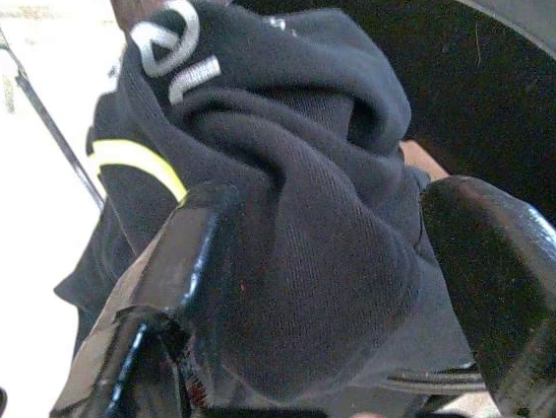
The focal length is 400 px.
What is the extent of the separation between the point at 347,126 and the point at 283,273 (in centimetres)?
5.7

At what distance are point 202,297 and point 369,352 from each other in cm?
6.0

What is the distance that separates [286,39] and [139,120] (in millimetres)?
53

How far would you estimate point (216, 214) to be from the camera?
8.5 centimetres

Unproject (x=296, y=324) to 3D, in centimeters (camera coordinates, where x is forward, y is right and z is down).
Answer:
(10.5, 0.5, 3.0)

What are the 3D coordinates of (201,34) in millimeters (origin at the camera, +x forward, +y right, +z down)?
(124, -24, -55)

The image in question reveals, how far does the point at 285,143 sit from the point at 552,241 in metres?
0.07

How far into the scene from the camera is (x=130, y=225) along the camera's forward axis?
0.12 m

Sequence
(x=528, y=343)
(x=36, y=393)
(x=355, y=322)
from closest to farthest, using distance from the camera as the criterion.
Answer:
1. (x=528, y=343)
2. (x=355, y=322)
3. (x=36, y=393)

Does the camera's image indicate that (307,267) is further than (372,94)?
No

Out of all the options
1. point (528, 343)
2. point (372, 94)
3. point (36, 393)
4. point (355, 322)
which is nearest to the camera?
point (528, 343)

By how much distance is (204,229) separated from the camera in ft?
0.24

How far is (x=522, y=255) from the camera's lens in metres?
0.07

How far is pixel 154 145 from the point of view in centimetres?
11.6

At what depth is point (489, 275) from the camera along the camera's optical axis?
73 mm

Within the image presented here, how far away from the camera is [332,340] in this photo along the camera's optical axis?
10.5cm

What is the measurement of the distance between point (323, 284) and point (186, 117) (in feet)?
0.21

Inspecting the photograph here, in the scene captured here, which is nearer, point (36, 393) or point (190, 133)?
point (190, 133)

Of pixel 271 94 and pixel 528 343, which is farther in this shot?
pixel 271 94

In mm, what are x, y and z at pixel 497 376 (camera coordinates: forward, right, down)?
(72, 39, 30)

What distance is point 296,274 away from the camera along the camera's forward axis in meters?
0.11

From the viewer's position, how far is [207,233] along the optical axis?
0.07 m
